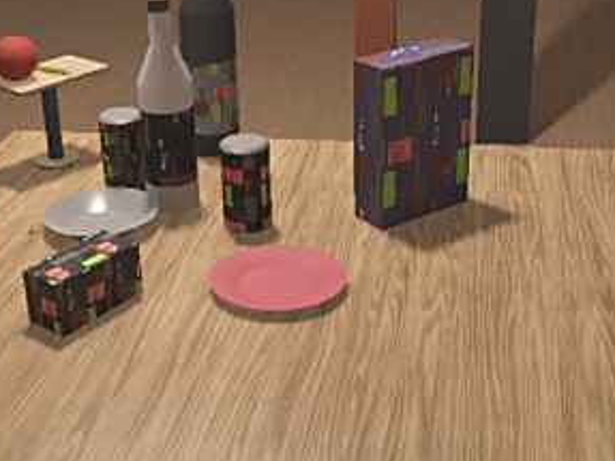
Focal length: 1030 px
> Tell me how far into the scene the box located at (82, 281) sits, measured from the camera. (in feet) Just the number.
3.8
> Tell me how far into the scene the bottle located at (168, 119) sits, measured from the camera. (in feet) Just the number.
4.6
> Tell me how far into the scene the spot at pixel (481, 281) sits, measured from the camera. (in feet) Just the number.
4.1
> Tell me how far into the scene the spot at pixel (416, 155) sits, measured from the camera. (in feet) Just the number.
4.5
